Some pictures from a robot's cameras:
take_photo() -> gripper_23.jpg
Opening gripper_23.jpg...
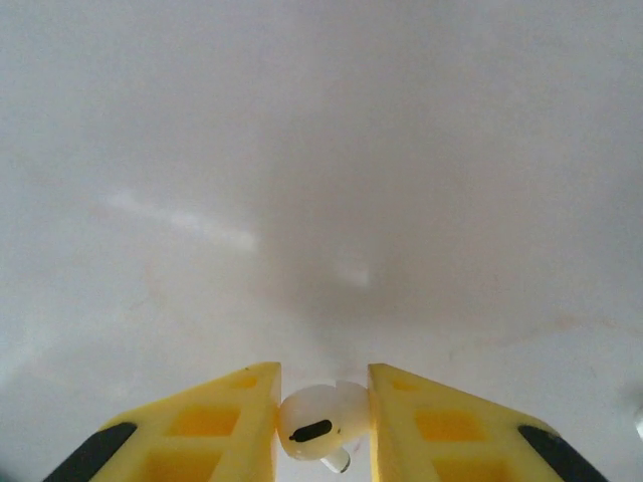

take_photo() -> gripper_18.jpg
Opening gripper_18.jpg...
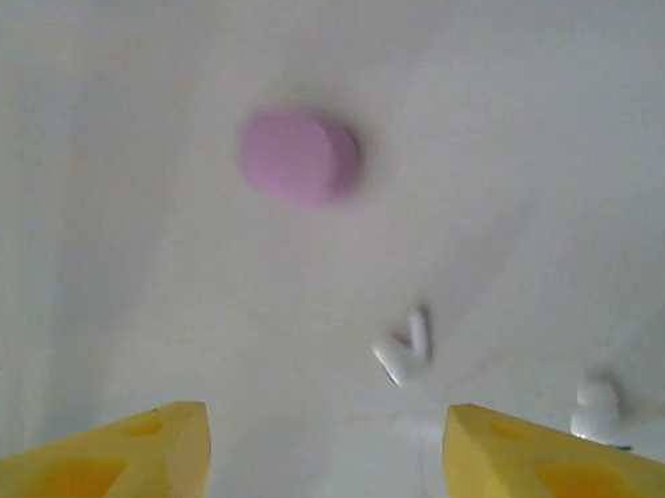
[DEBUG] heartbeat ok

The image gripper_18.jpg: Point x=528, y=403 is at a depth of 0.20 metres.
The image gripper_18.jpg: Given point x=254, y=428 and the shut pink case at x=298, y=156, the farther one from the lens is point x=254, y=428.
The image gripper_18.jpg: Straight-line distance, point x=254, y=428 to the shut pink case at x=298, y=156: 0.16 metres.
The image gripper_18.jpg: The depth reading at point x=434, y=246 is 0.22 metres.
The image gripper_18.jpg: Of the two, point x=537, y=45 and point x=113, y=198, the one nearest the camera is point x=537, y=45.
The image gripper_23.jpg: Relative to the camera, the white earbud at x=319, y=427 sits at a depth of 0.08 metres.
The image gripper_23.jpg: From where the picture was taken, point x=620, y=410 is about 0.11 metres away.
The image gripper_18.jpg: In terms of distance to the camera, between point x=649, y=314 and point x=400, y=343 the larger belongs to point x=400, y=343.
